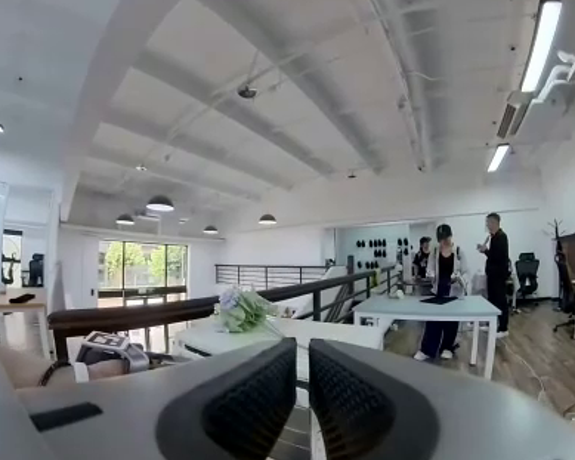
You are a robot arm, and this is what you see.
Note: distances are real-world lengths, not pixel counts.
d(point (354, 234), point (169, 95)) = 226.8 inches
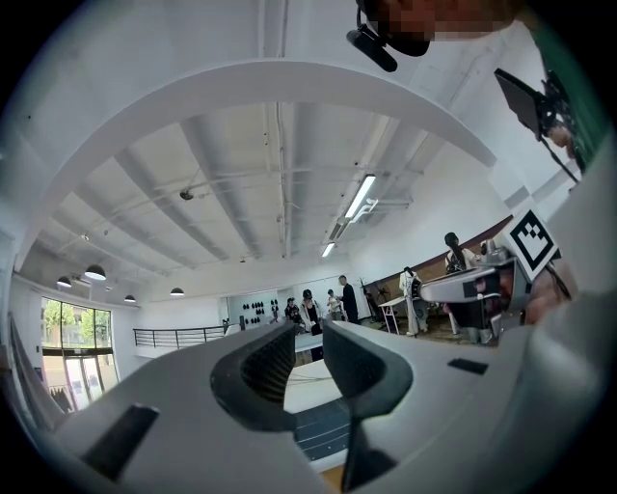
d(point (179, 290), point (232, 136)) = 204.0 inches
